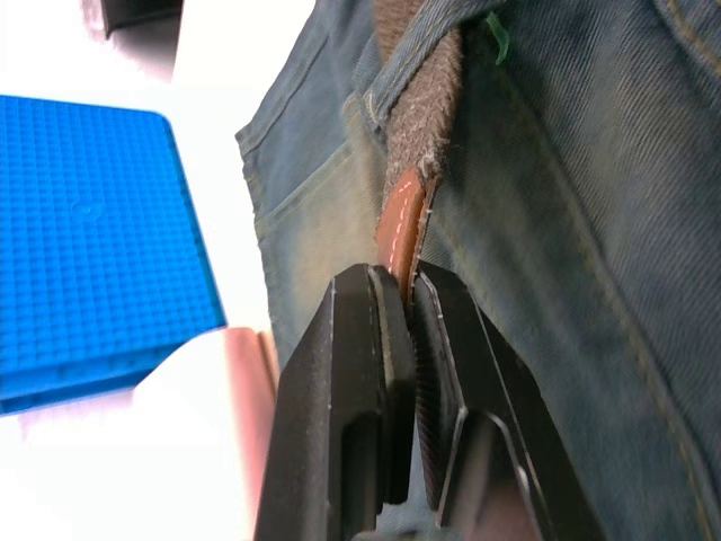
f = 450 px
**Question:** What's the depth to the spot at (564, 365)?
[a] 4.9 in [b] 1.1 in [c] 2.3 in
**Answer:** [a] 4.9 in

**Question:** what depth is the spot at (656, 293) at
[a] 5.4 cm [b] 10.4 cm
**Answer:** [b] 10.4 cm

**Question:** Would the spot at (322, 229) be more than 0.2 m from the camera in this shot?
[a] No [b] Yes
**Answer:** [b] Yes

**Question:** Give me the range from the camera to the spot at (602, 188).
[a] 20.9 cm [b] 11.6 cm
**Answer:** [b] 11.6 cm

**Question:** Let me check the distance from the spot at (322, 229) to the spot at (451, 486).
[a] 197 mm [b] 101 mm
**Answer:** [a] 197 mm

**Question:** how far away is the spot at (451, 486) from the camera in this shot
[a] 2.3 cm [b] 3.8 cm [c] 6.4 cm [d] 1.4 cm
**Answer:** [c] 6.4 cm

